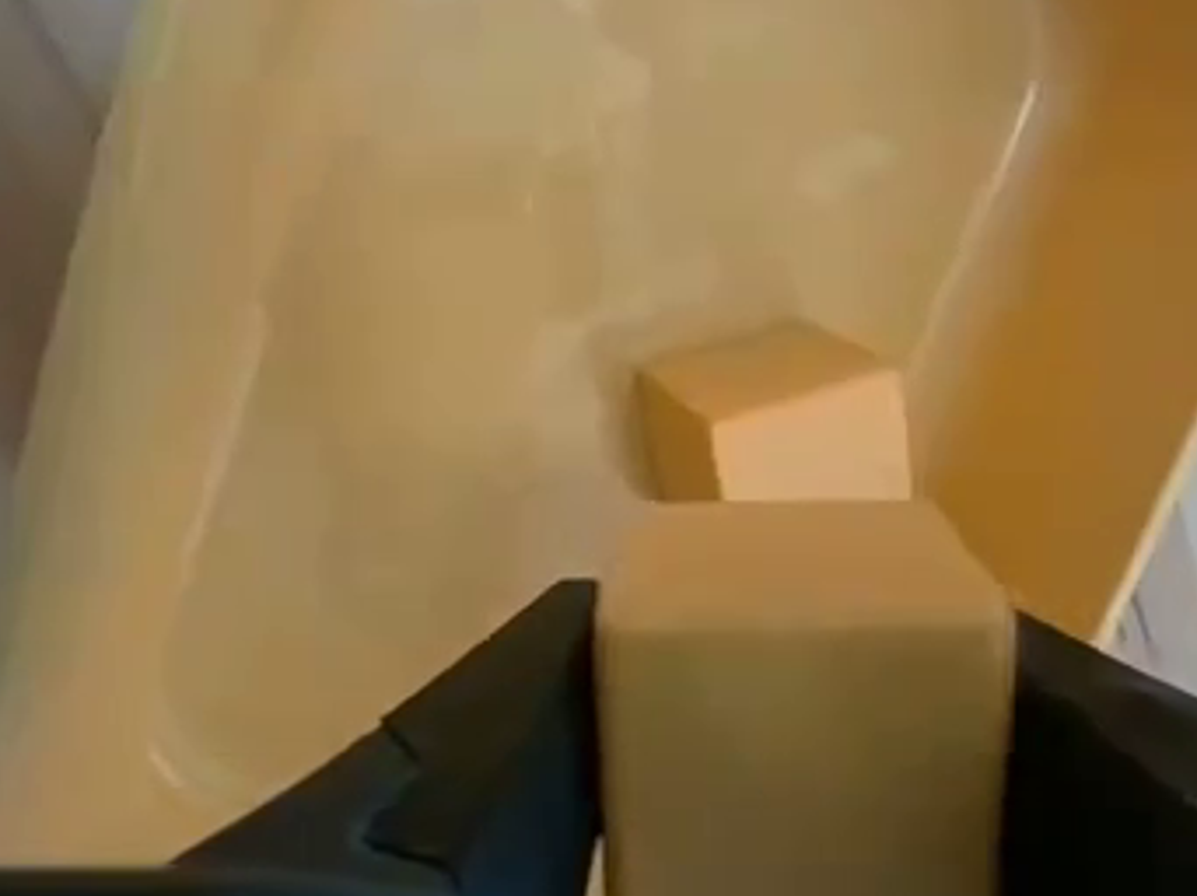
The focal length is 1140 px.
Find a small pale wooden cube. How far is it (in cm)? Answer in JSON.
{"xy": [792, 740], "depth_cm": 8.2}
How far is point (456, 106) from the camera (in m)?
0.156
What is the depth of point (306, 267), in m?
0.156
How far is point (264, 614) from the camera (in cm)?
16.8
